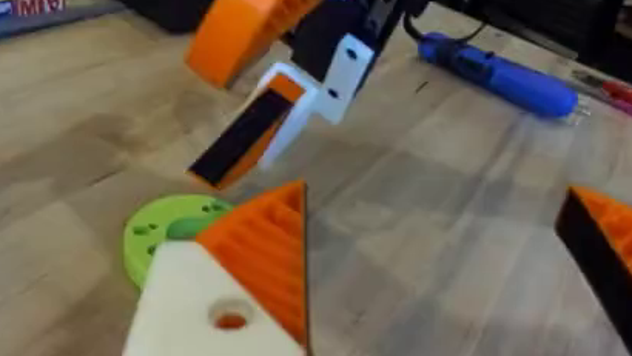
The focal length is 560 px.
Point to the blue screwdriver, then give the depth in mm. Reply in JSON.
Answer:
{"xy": [500, 68], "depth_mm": 694}

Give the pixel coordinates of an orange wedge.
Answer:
(272, 256)

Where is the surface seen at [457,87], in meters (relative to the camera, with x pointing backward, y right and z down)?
(-0.708, 0.177, -0.114)

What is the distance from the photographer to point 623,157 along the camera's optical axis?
2.163ft

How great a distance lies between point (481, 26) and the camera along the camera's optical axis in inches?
35.84

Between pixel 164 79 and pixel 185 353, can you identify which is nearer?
pixel 185 353

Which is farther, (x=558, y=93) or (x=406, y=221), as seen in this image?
(x=558, y=93)

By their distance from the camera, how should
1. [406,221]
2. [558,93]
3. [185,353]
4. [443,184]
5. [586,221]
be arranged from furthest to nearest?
[558,93] → [443,184] → [406,221] → [586,221] → [185,353]

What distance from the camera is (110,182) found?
0.41 m

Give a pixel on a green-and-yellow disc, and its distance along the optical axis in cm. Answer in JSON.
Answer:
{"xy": [171, 230], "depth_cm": 36.4}

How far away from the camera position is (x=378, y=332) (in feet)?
1.18

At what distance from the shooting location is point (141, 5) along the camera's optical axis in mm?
634

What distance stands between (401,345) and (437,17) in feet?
2.23

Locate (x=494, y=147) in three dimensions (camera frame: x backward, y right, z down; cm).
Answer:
(-60.2, 18.9, -3.3)

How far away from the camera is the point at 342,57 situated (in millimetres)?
313

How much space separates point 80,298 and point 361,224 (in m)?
0.21

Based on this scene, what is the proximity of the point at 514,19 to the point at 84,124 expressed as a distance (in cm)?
172.3

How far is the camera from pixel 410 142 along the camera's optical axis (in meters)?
0.57

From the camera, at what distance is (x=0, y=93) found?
0.47 metres

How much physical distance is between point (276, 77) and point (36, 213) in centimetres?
18.5
